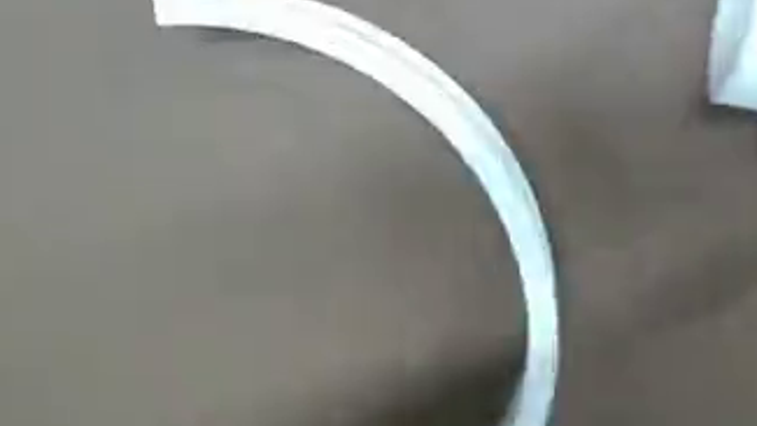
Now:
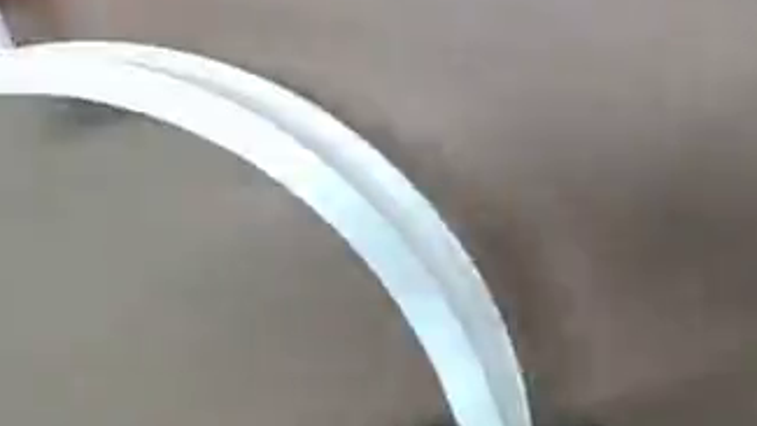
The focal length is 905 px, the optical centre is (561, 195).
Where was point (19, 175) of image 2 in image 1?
[22, 53]
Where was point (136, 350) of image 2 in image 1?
[122, 204]
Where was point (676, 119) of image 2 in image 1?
[574, 24]
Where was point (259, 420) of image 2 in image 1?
[226, 265]
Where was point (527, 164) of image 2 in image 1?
[452, 56]
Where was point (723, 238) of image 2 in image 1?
[610, 123]
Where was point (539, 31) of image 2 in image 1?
out of view
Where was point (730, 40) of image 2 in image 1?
out of view
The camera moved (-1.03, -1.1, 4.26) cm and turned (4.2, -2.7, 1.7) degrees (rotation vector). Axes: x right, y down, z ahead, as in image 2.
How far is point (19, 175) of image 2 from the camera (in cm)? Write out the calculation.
Same point in image 1: (22, 53)
Lens distortion: small
Without the rotation = (22, 53) rotated by (-4.2, 2.7, -1.7) degrees = (79, 138)
Shift in x = 79 - 19 = 60 px
Pixels from centre = 79 - 561 = -482 px
Depth = (focal length × move right - pixels from centre × move ahead) / shift = (905 × (-1.03) - (-482) × 4.26) / 60 = (-932.15 - (-2053.32)) / 60 = 1121.17 / 60 = 18.7 cm
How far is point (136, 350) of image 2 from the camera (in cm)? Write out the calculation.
Same point in image 1: (122, 204)
Lens distortion: small
Without the rotation = (122, 204) rotated by (-4.2, 2.7, -1.7) degrees = (173, 282)
Shift in y = 282 - 350 = -68 px
Pixels from centre = 282 - 195 = 87 px
Depth = (focal length × move down - pixels from centre × move ahead) / shift = (905 × (-1.1) - 87 × 4.26) / (-68) = (-995.5 - 370.62) / (-68) = -1366.12 / (-68) = 20.1 cm
